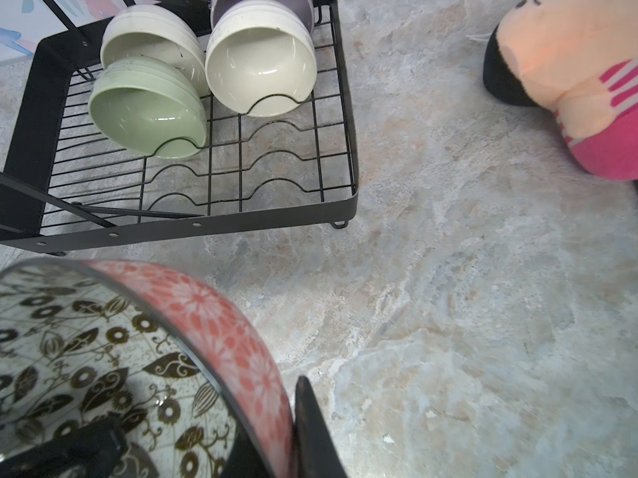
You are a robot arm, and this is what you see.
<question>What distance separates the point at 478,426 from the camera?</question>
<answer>25.1 cm.</answer>
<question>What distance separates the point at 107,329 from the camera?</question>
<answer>10.6 cm.</answer>
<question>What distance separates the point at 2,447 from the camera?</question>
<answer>9.4 cm.</answer>
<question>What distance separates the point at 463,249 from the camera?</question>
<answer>29.2 cm.</answer>
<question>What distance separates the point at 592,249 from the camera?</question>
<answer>28.6 cm.</answer>
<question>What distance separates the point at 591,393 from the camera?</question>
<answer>25.5 cm.</answer>
